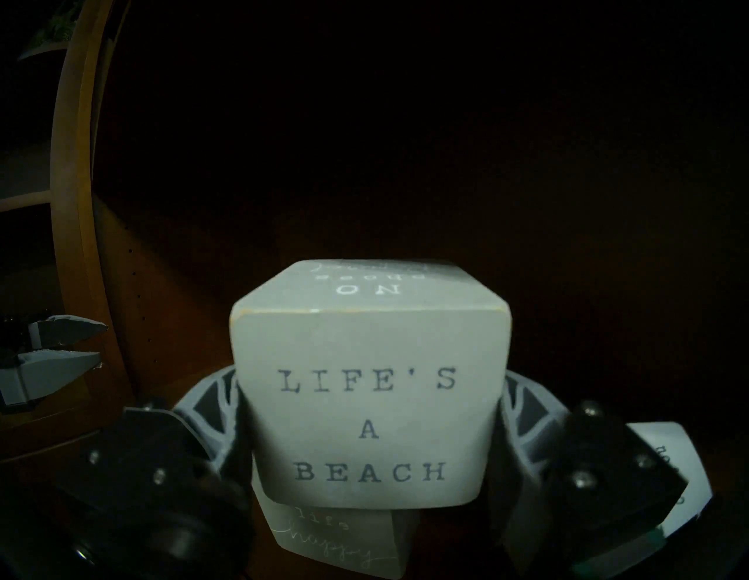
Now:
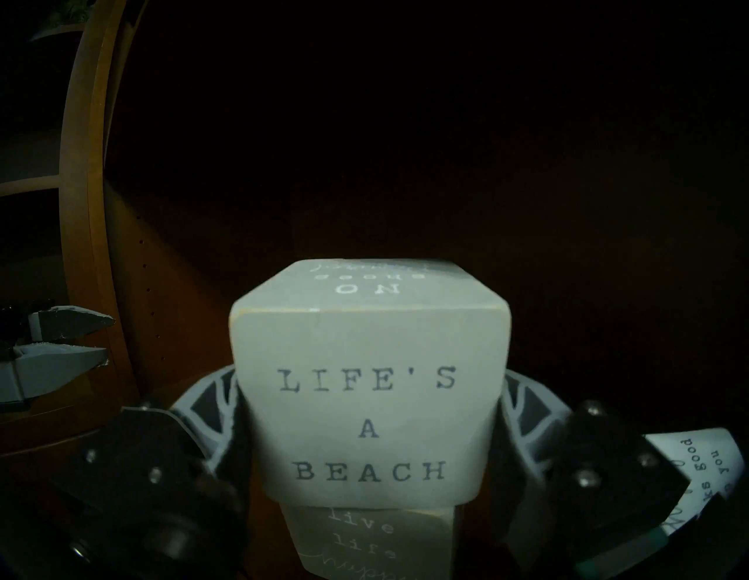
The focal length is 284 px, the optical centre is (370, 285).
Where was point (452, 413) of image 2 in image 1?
moved
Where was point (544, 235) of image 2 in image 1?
[506, 235]
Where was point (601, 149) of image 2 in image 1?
[559, 151]
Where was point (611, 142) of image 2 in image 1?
[570, 143]
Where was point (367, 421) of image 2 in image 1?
moved
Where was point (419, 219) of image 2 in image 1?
[392, 222]
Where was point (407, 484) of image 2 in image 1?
moved
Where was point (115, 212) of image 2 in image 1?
[104, 224]
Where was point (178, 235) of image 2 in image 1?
[165, 243]
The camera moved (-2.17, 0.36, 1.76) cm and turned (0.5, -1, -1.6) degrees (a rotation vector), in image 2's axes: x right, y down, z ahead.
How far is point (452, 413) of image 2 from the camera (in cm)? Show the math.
Match in image 1: it moved, so can't triangulate
Estimated depth ~ 8.2 cm
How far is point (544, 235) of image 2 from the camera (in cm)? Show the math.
Match in image 1: (506, 235)
Lens distortion: too large to triangulate
Estimated depth ~ 24.8 cm
